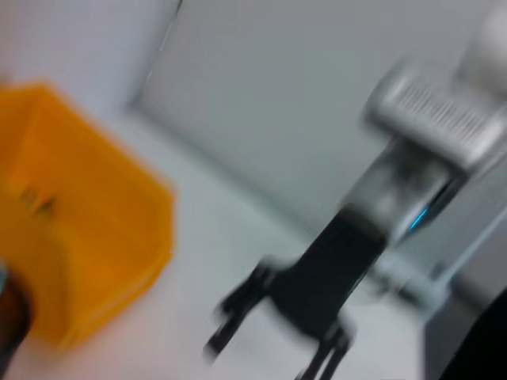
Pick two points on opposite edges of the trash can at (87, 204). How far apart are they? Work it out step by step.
True size ≈ 20.9 cm
Edges: (87, 121), (87, 339)
Size in the image = 339 − 121 = 218 px
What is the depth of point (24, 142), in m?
0.510
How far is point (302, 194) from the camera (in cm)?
81.0
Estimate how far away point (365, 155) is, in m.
0.753
